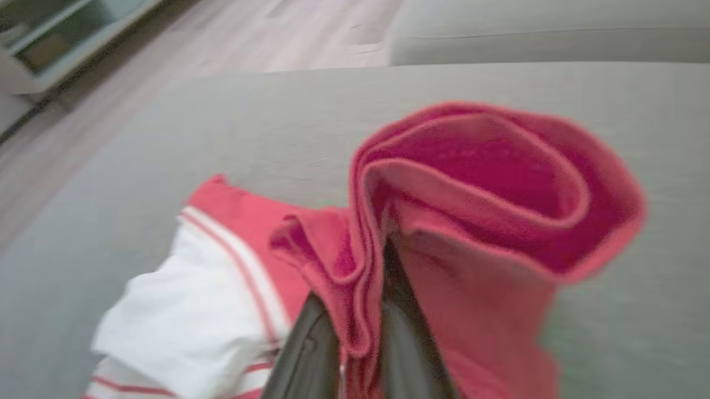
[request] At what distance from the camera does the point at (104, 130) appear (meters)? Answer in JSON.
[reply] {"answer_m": 1.413}
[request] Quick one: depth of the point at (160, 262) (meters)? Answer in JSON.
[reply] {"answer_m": 0.282}
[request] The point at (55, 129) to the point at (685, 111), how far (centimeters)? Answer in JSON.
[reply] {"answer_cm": 219.3}
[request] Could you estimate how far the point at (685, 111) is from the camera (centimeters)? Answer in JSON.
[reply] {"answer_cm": 23.2}
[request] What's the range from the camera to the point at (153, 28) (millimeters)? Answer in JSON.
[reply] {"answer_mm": 2125}
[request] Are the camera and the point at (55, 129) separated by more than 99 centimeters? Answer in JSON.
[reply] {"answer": true}
